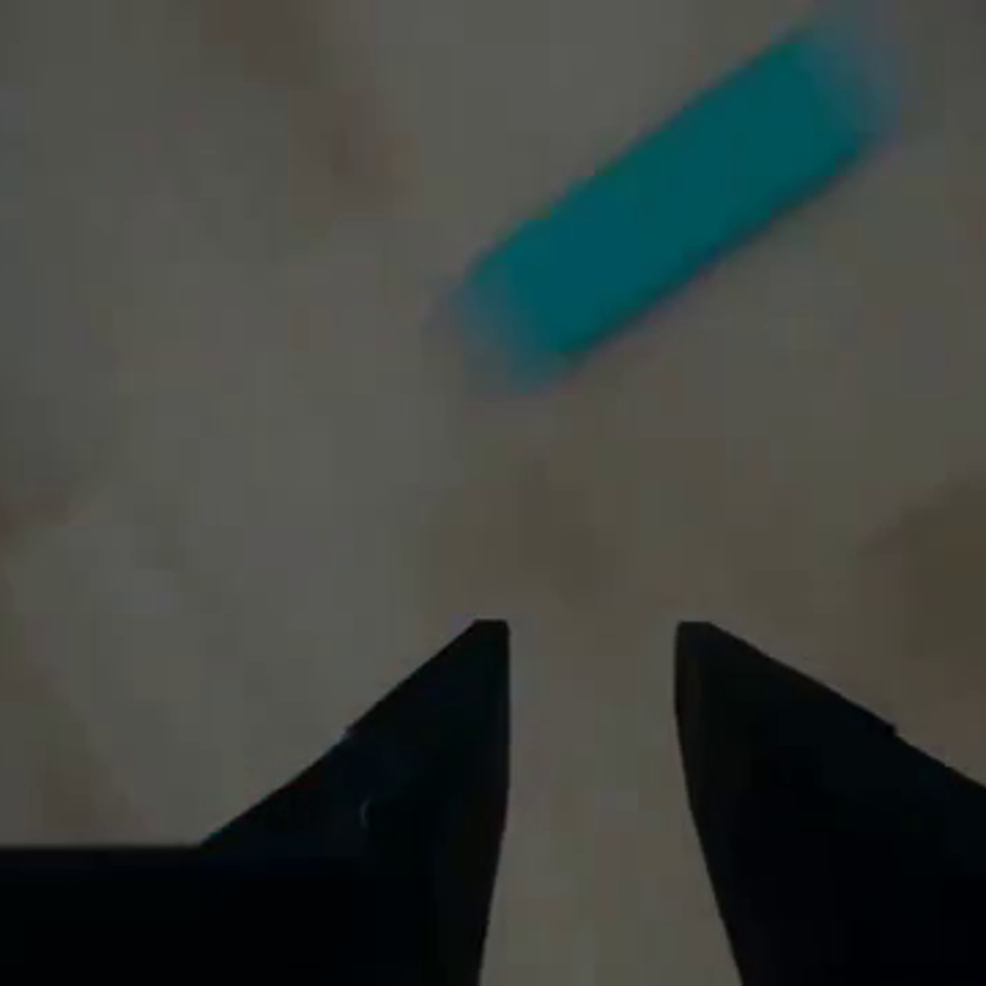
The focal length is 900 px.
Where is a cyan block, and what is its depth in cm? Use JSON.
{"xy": [672, 198], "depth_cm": 16.0}
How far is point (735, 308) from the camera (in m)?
0.17
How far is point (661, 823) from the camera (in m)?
0.19
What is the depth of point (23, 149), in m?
0.19
